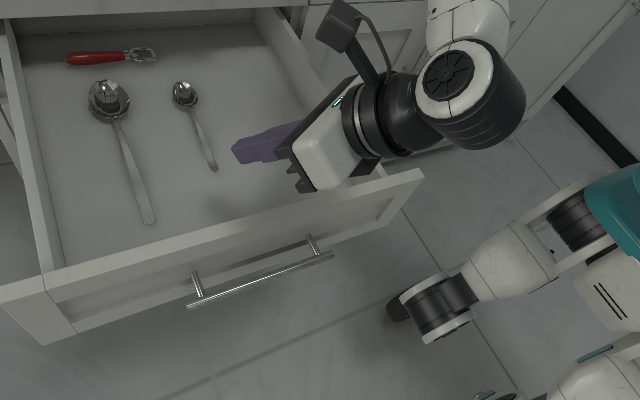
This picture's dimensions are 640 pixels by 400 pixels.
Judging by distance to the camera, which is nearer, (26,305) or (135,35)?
(26,305)

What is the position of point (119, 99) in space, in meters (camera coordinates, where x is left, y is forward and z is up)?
(0.320, 0.656, 0.160)

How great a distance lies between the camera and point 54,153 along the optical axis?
0.583 meters

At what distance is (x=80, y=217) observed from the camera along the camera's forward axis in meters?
0.542

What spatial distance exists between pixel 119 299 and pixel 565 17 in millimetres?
1384

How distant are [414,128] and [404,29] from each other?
72.1cm

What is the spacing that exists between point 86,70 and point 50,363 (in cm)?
71.1

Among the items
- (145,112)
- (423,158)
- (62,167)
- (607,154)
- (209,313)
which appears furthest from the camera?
(607,154)

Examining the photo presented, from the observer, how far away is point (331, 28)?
282mm

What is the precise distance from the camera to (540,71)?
4.767ft

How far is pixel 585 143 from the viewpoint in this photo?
205.5cm

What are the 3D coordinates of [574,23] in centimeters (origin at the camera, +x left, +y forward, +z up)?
(-79.1, 127.9, 54.8)

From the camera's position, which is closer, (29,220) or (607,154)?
(29,220)

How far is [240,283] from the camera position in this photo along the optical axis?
0.504m

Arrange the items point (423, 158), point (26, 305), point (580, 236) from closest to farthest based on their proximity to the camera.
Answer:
point (26, 305) → point (580, 236) → point (423, 158)

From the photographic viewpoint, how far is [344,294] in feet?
4.145

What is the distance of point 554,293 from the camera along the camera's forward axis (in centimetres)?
147.8

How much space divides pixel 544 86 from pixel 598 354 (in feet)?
3.912

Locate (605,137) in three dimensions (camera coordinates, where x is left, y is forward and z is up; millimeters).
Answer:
(-1413, 2037, 309)

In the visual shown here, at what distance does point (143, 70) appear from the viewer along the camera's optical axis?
2.340ft

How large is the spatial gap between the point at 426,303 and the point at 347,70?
55.3 centimetres

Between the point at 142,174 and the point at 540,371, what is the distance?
4.296 ft

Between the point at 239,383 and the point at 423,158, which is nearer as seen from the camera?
the point at 239,383
